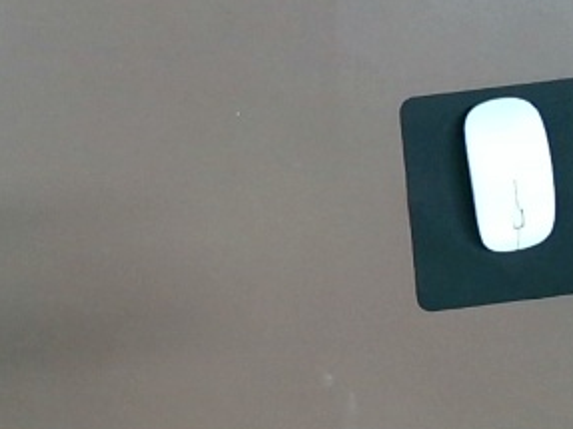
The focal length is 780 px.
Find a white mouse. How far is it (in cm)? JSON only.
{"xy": [506, 142], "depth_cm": 55.0}
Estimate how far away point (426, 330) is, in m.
0.59
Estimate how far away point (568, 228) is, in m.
0.58
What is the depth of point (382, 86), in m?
0.56
